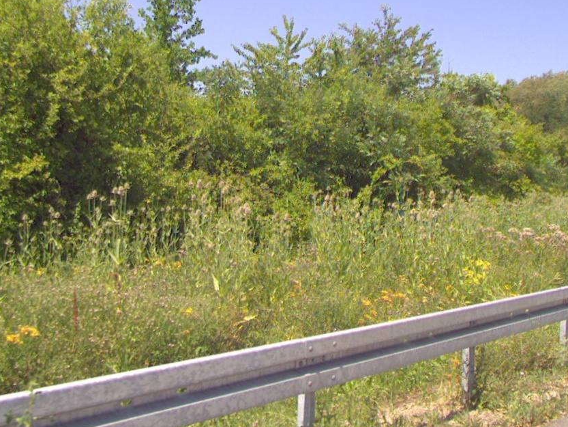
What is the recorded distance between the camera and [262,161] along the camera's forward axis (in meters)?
17.4

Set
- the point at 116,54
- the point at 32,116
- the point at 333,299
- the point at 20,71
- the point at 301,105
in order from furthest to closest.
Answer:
the point at 301,105 > the point at 116,54 > the point at 32,116 > the point at 20,71 > the point at 333,299

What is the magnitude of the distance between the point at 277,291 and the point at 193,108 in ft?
37.5

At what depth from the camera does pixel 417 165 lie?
64.7 feet

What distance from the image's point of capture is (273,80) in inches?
736

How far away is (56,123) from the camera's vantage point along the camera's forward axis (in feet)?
42.4

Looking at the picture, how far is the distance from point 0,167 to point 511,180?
2241 cm

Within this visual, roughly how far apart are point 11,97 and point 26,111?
4.93ft

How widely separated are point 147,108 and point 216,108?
118 inches

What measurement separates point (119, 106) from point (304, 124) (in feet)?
16.3

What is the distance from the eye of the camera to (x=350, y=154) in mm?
18878

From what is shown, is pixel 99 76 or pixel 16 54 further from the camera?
pixel 99 76

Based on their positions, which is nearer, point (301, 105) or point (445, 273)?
point (445, 273)

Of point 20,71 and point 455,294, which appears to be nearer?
point 455,294

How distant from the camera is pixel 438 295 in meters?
8.97

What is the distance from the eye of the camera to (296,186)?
663 inches

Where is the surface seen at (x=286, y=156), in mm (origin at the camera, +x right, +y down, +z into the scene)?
(39, -1468, 18076)

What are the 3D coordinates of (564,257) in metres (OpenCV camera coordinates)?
(4.49, 0.67, 11.69)

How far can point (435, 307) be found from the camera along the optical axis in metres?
8.86

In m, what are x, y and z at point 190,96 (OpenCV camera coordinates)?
(-2.50, -3.01, 17.90)

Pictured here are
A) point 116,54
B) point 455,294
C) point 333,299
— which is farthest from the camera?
point 116,54

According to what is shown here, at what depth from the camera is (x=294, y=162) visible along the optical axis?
17781 mm

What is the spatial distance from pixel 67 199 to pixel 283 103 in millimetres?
7239
